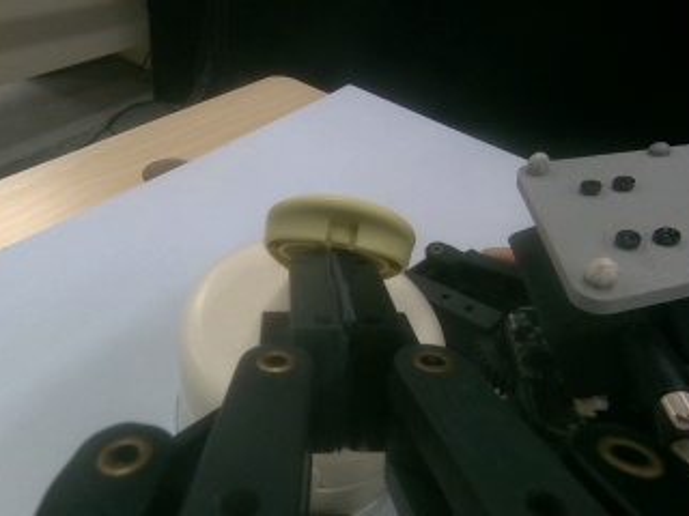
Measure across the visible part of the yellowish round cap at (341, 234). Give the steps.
Actual size ≈ 3.5 cm
Opposite edges: (265, 226), (415, 243)
Size in pixels = √((415 - 265)² + (243 - 226)²) = 151 px
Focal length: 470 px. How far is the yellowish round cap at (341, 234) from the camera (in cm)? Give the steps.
Depth = focal length × actual size / size in pixels = 470 × 3.5 / 151 = 10.9 cm
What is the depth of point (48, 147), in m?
1.568
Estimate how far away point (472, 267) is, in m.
0.181
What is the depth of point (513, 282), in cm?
17.0
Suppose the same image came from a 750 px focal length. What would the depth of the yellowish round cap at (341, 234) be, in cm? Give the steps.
Depth = focal length × actual size / size in pixels = 750 × 3.5 / 151 = 17.4 cm
